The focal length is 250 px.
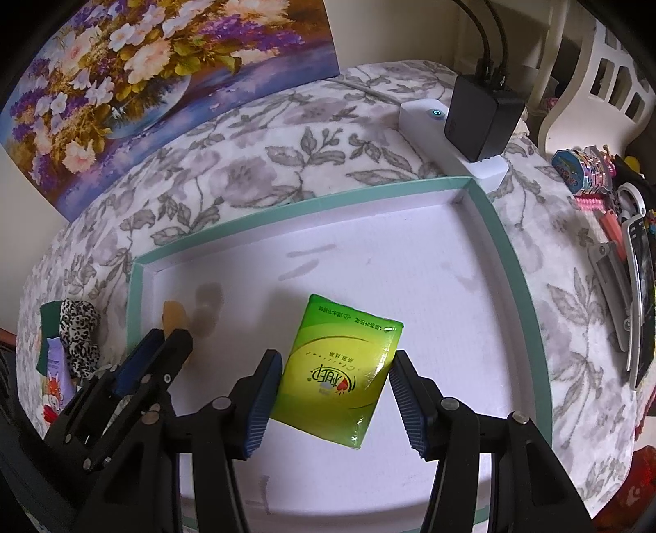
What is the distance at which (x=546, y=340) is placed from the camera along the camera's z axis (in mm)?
138

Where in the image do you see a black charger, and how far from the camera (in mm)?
(479, 119), 122 mm

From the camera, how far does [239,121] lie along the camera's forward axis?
0.259 m

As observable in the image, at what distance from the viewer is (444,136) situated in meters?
0.172

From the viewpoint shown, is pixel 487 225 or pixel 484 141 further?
pixel 487 225

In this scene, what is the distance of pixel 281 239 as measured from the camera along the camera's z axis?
189 mm

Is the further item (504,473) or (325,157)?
(325,157)

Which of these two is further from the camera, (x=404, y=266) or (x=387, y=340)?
(x=404, y=266)

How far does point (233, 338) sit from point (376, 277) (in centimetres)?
11.0

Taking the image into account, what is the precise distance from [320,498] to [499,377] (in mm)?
147

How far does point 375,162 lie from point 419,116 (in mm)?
66

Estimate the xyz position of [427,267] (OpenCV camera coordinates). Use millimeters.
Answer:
(66, -15, 167)

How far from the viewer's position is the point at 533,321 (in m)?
0.125

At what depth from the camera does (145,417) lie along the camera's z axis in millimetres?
61

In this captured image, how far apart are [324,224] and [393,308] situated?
0.080m

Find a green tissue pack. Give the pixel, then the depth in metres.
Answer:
(344, 361), 0.108 metres

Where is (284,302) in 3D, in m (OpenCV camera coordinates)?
(-0.033, 0.010, 0.173)

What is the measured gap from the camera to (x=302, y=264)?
0.591ft

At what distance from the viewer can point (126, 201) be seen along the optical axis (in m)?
0.255
